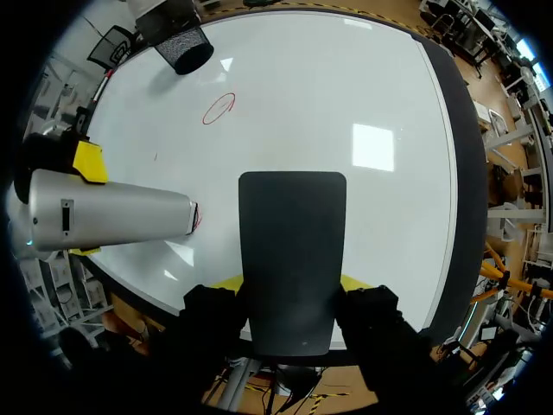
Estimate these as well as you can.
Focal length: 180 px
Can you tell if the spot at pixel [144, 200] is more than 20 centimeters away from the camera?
Nope.
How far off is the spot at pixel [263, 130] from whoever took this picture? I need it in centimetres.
20.4
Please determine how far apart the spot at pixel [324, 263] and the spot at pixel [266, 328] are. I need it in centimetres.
5.4
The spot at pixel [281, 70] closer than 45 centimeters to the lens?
Yep.
